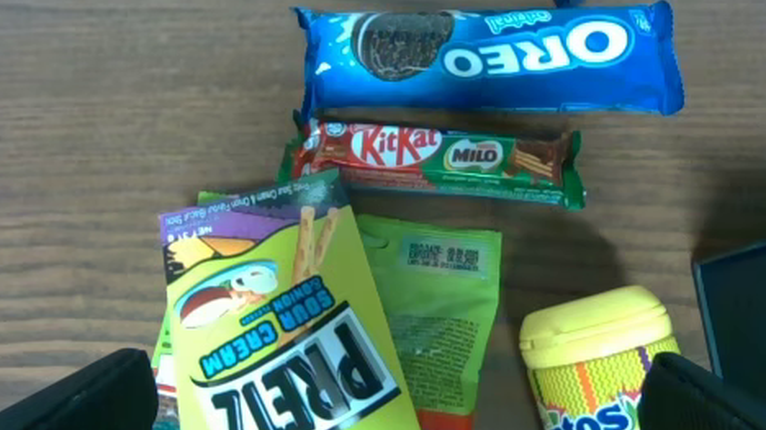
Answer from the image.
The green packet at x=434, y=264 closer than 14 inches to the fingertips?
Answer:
yes
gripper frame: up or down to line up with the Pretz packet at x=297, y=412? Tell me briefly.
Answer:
The gripper should go down.
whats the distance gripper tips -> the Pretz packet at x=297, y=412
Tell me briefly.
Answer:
Roughly 4.1 inches.
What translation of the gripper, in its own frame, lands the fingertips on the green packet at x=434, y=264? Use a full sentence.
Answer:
Go 0.7 inches to the right, 2.5 inches down and 5.2 inches forward.
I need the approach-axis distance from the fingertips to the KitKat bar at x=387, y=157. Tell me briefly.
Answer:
Looks like 6.0 inches.
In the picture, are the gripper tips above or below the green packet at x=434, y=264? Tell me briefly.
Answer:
In the picture, the gripper tips are below the green packet at x=434, y=264.
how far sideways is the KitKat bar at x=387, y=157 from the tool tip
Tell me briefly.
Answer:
0.1 inches to the left, roughly.
